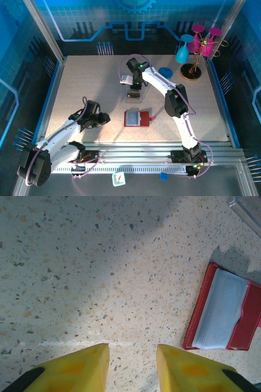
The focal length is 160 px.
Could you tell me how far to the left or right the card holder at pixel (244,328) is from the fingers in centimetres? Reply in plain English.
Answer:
That's 17.2 cm right.
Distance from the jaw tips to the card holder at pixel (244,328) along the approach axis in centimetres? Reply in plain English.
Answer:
12.6 cm.
